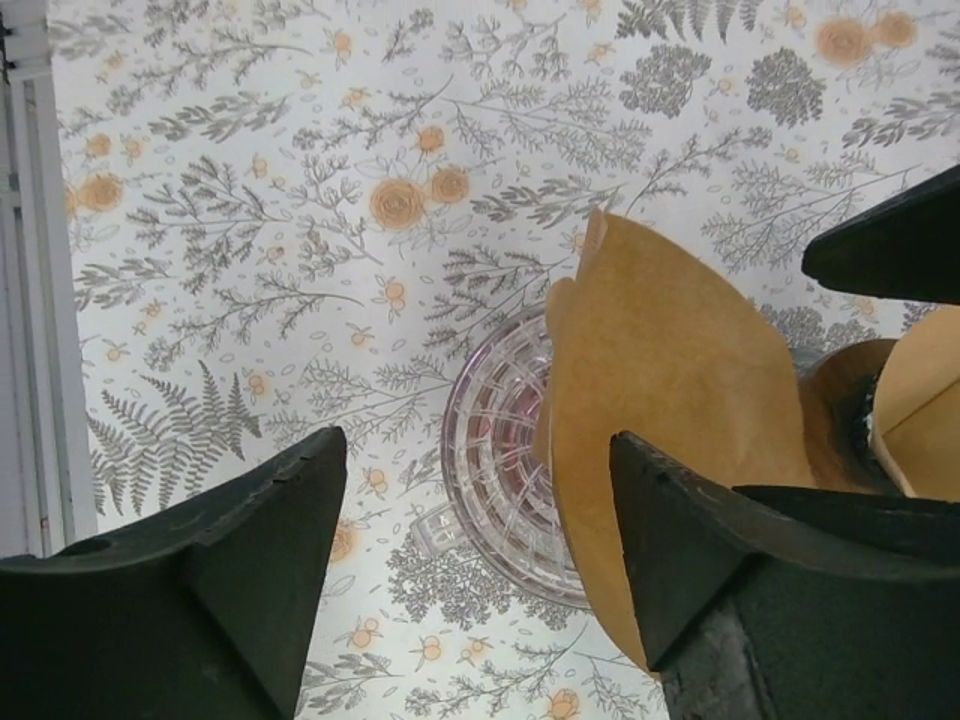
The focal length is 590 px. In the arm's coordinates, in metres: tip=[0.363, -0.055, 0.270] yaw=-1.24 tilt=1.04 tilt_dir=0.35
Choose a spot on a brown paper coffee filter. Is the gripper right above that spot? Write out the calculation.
Brown paper coffee filter: at (918, 389)
Spot straight below the gripper: (479, 448)
Error right in the picture ~ 0.205 m
Error up in the picture ~ 0.032 m
Picture right, in the arm's axes = (cos(yaw), sin(yaw)) = (cos(-1.24), sin(-1.24)) = (0.325, -0.946)
Picture up, in the arm's axes = (-sin(yaw), cos(yaw)) = (0.946, 0.325)
Move = error right * picture right + error up * picture up = 0.205 * (0.325, -0.946) + 0.032 * (0.946, 0.325) = (0.097, -0.184) m
Target = tip + move = (0.363, -0.055) + (0.097, -0.184) = (0.460, -0.239) m
Distance to move = sqrt(0.097**2 + (-0.184)**2) = 0.208 m
Lined up (within 0.02 m)? 0.208 >= 0.02, so no
